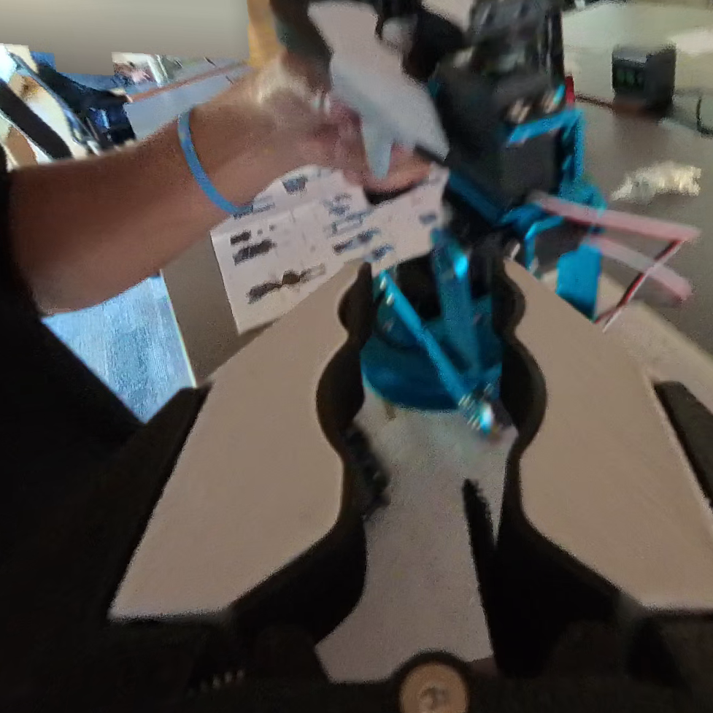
Operator: Distance between the point at [236, 609] and the point at [222, 236] please
[a] 937 millimeters [b] 647 millimeters
Robot: [b] 647 millimeters
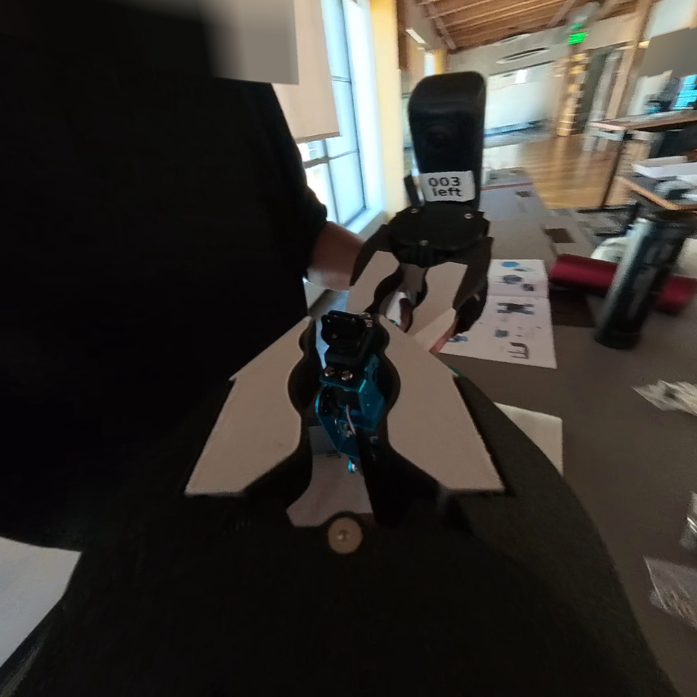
Operator: Distance between the point at [175, 500] and the point at [568, 402] please
[a] 445 millimeters [b] 254 millimeters
Robot: [a] 445 millimeters
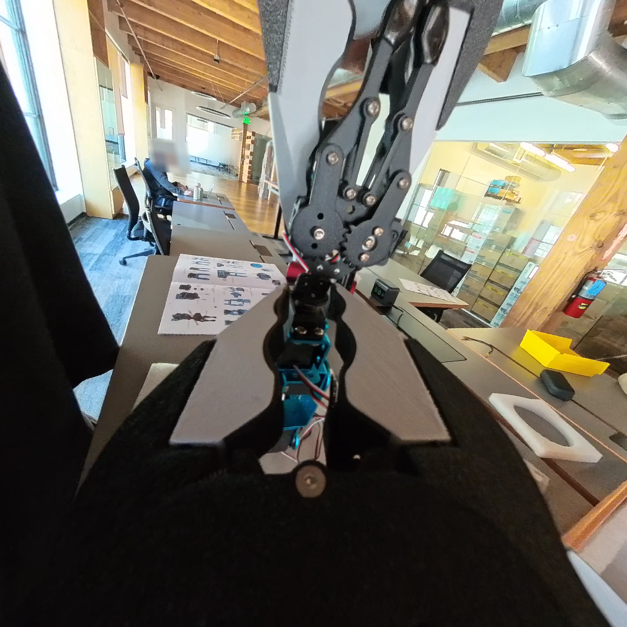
Operator: Distance between the point at [586, 374] and the point at [240, 13] please
[a] 50277 millimeters [b] 11912 millimeters [c] 5798 millimeters [d] 24472 millimeters
Robot: [c] 5798 millimeters
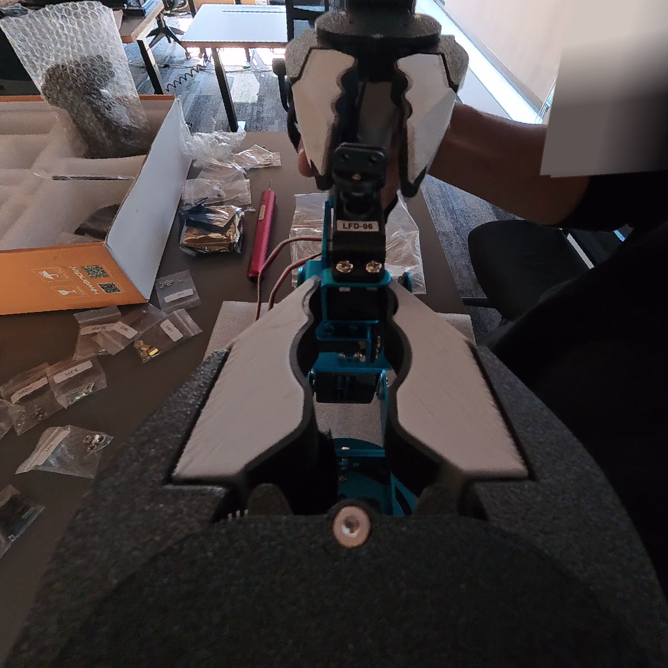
Operator: Distance between the point at [640, 608] and the point at [435, 320] please
[a] 50 millimeters [b] 105 millimeters [c] 72 millimeters
Robot: [c] 72 millimeters
